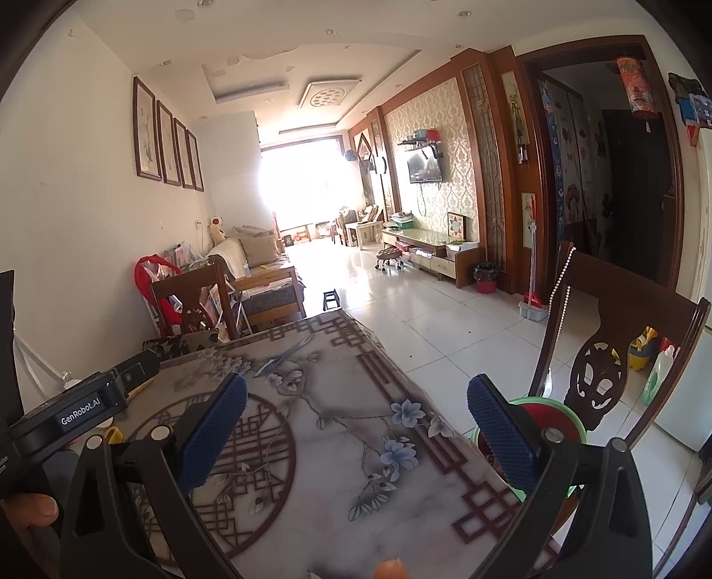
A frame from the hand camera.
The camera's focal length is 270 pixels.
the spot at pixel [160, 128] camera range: 1.39 m
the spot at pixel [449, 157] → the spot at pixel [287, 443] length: 3.16 m
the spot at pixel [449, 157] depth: 2.68 m
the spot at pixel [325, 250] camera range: 5.13 m
